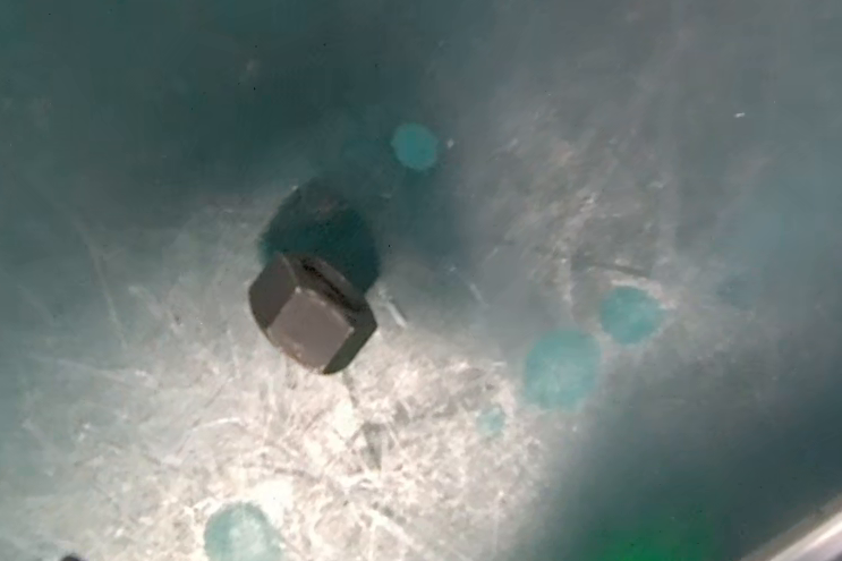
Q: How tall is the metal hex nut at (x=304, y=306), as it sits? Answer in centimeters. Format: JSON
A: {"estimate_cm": 2.1}
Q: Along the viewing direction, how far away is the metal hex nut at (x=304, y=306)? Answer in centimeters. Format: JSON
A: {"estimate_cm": 13.2}
